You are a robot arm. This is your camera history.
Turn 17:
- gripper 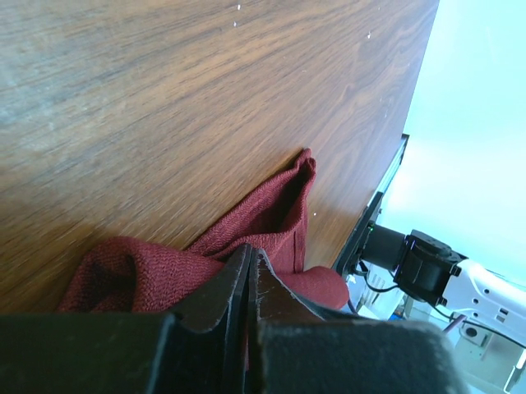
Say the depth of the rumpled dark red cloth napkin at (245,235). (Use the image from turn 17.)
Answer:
6.3 inches
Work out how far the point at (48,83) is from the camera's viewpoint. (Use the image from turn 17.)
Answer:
2.5 inches
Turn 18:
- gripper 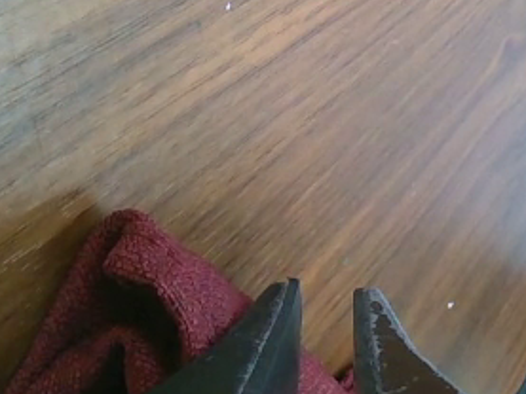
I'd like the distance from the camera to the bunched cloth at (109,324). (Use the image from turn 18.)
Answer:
5.1 inches
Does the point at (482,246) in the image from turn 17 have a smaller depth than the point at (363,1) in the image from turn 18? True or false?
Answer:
false
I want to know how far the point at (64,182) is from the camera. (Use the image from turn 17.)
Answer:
2.9 inches
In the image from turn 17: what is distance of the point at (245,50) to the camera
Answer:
4.5 inches
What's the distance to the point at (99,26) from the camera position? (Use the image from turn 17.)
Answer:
2.7 inches
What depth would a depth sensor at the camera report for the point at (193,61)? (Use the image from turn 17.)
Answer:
3.7 inches
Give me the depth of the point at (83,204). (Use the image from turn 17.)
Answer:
3.1 inches
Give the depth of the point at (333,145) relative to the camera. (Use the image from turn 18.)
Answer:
6.8 inches
